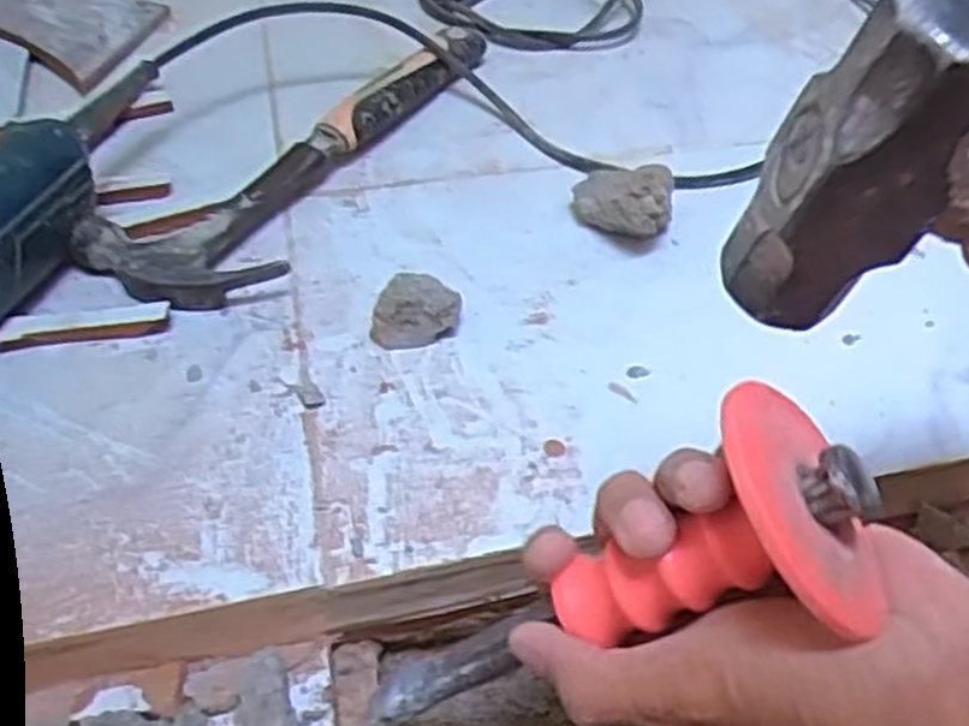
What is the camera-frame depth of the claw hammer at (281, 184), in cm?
55.4
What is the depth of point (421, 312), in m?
0.457
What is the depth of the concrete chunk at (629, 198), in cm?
52.3
